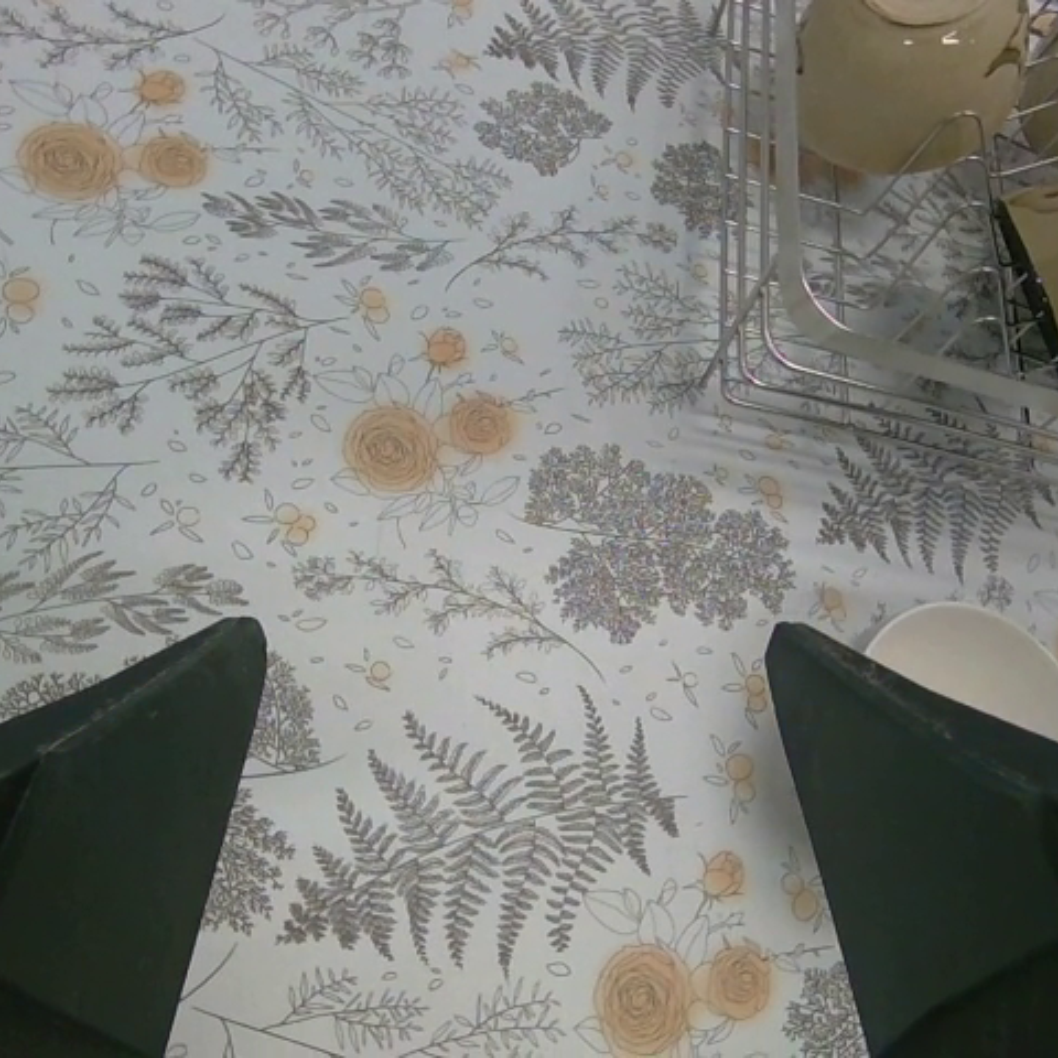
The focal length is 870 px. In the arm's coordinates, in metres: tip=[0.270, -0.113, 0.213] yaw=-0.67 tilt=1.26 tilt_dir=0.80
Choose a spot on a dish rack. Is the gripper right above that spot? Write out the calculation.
Dish rack: pixel (876, 307)
Going straight down, the gripper lands at: (356, 759)
Error right in the picture ≈ 0.259 m
Error up in the picture ≈ 0.248 m
Picture right, in the arm's axes = (cos(yaw), sin(yaw)) = (cos(-0.67), sin(-0.67)) = (0.784, -0.621)
Picture up, in the arm's axes = (-sin(yaw), cos(yaw)) = (0.621, 0.784)
Move = error right × picture right + error up × picture up = 0.259 × (0.784, -0.621) + 0.248 × (0.621, 0.784) = (0.357, 0.034) m
New position = tip + move = (0.270, -0.113) + (0.357, 0.034) = (0.627, -0.079) m
Length of the move = √(0.357² + 0.034²) = 0.359 m
Lined up (within 0.02 m)? 0.359 ≥ 0.02, so no
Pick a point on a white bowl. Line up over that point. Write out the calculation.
White bowl: pixel (953, 649)
Going straight down, the gripper lands at: (356, 759)
Error right in the picture ≈ 0.238 m
Error up in the picture ≈ 0.049 m
Picture right, in the arm's axes = (cos(yaw), sin(yaw)) = (cos(-0.67), sin(-0.67)) = (0.784, -0.621)
Picture up, in the arm's axes = (-sin(yaw), cos(yaw)) = (0.621, 0.784)
Move = error right × picture right + error up × picture up = 0.238 × (0.784, -0.621) + 0.049 × (0.621, 0.784) = (0.217, -0.109) m
New position = tip + move = (0.270, -0.113) + (0.217, -0.109) = (0.487, -0.222) m
Length of the move = √(0.217² + (-0.109)²) = 0.243 m
Lined up before moving (within 0.02 m)? 0.243 ≥ 0.02, so no
